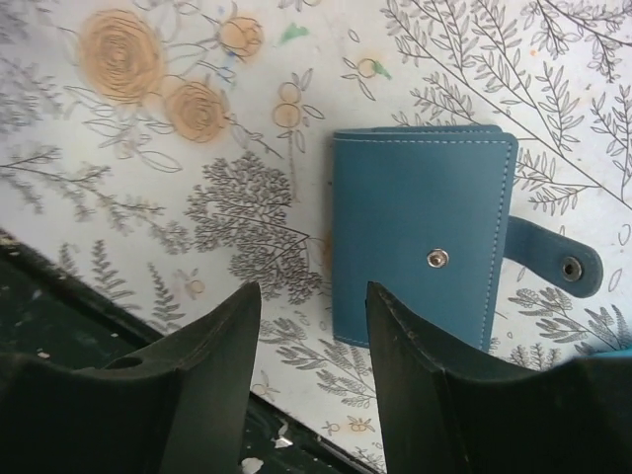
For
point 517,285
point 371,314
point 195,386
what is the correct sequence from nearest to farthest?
point 195,386 → point 371,314 → point 517,285

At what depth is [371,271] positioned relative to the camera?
17.7 cm

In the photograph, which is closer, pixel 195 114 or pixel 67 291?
pixel 195 114

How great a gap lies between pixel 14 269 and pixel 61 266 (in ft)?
0.106

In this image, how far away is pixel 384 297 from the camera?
127 millimetres

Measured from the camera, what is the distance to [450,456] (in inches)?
2.52

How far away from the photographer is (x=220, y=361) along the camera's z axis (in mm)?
91

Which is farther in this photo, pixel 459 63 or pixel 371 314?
pixel 459 63

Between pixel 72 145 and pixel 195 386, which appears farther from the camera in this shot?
pixel 72 145

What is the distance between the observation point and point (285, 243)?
0.201 metres

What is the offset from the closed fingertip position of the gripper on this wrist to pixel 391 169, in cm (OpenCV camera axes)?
(3.2, -4.9, 0.9)

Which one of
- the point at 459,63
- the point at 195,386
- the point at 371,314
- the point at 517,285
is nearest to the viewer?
the point at 195,386

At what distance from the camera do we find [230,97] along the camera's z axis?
179 millimetres

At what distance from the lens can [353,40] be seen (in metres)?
0.170

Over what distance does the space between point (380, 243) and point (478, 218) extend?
41 mm

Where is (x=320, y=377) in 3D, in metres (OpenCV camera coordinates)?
(0.002, 0.080, 0.225)

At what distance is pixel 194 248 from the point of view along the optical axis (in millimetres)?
204

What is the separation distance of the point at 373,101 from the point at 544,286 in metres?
0.130

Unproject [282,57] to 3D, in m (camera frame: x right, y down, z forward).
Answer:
(-0.015, -0.082, 0.173)

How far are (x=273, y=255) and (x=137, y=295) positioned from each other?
0.081 metres

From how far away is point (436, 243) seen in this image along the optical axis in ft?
0.533

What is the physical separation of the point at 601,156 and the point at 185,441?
0.678 feet

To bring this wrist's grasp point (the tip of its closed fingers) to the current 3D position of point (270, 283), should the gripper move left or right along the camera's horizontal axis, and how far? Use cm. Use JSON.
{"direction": "left", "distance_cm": 2.3}

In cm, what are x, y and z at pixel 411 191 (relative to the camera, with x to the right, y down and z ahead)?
(3.9, -2.0, 15.9)

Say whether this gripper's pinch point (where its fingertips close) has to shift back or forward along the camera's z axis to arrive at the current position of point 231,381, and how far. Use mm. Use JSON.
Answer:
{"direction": "back", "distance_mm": 46}

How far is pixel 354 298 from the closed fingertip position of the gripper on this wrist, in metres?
0.042

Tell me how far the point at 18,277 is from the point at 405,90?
233 mm
